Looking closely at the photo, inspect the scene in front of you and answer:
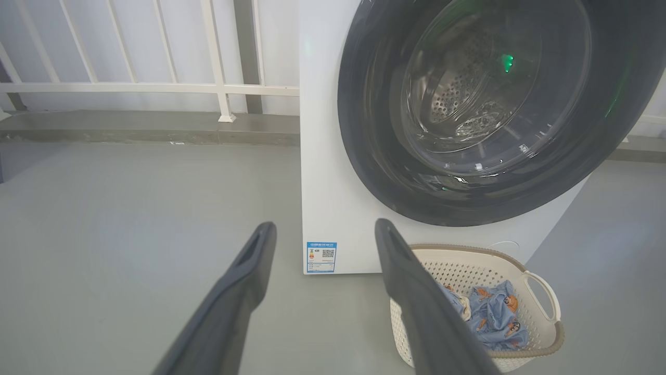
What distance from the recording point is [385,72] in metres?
0.363

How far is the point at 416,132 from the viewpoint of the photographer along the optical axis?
466 millimetres

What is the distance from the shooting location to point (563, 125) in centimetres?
42.6

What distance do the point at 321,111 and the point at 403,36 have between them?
15.4 centimetres

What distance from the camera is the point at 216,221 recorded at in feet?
2.503

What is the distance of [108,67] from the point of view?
1013 millimetres

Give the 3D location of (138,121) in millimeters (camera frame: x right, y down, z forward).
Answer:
(-869, -269, 1141)

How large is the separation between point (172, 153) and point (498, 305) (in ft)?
4.015

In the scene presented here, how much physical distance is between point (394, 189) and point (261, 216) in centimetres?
47.5

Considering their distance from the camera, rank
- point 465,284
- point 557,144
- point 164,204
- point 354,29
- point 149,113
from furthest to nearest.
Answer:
1. point 149,113
2. point 164,204
3. point 465,284
4. point 557,144
5. point 354,29

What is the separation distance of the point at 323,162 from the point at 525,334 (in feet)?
1.586

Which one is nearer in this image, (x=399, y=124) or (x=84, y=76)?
(x=399, y=124)

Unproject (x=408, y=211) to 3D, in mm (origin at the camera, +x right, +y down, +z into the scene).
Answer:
(142, 58, 481)

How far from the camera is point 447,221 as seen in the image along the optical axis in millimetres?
495

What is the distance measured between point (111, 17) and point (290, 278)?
1126mm

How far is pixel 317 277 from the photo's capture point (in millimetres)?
629

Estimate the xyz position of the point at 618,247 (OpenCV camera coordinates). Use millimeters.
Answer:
(975, 225, 825)

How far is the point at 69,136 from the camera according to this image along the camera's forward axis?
1.073 metres

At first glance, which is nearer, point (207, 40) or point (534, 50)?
point (534, 50)

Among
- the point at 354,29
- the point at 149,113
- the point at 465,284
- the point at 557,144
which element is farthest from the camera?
the point at 149,113

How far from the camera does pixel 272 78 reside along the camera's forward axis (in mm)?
1107

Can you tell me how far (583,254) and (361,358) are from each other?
31.80 inches

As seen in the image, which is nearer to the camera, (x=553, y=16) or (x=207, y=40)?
(x=553, y=16)
